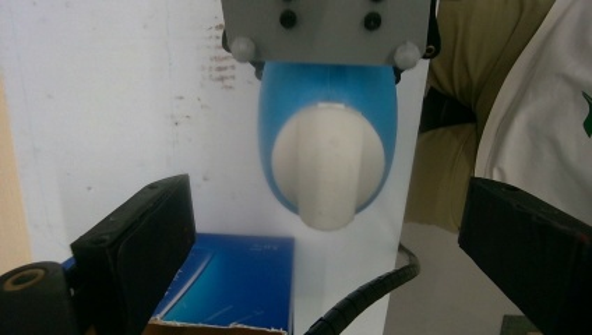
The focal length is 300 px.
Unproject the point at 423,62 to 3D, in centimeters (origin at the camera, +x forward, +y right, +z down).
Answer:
(34.6, 14.6, -12.2)

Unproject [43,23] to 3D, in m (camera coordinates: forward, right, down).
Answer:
(0.345, -0.289, -0.166)

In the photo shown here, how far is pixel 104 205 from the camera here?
39.8 centimetres

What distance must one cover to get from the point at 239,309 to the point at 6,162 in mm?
369

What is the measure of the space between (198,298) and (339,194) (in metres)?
0.248

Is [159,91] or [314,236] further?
[314,236]

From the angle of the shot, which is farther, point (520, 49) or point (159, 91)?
point (520, 49)

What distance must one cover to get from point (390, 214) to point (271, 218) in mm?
154

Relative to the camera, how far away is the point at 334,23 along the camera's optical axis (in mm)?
80

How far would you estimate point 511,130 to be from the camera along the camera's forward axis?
419 mm

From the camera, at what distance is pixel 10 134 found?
37.8cm

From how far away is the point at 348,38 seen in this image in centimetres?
8.2

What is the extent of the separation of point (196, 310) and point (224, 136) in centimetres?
19.6

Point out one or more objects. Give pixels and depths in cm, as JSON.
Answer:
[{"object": "cap", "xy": [328, 164], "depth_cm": 8.3}]

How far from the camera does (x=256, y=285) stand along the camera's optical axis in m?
0.301

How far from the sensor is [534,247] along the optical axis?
0.069 metres

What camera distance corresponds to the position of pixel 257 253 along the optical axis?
0.357 m

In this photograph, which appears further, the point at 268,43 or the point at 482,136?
the point at 482,136
